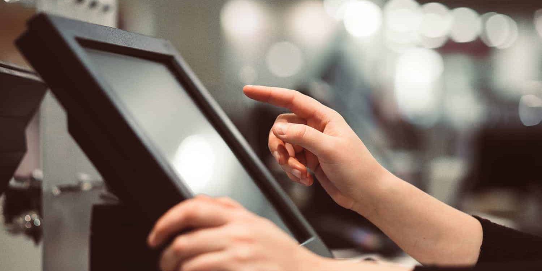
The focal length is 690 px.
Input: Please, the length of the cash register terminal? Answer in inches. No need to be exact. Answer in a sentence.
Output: In the real world, the longest dimension of the cash register terminal is about 14 inches.
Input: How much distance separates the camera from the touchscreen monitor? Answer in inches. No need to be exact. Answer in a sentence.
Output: From the look of it, the touchscreen monitor is 27 inches from the camera.
